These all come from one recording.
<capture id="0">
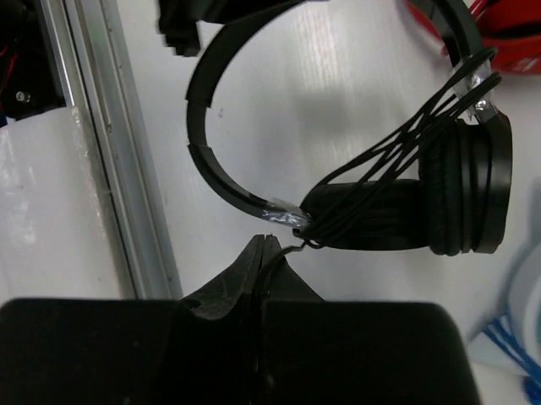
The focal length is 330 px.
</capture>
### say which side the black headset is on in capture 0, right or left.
right

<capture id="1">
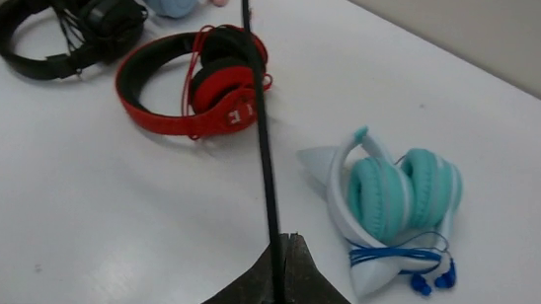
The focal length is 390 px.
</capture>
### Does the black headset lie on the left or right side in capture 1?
left

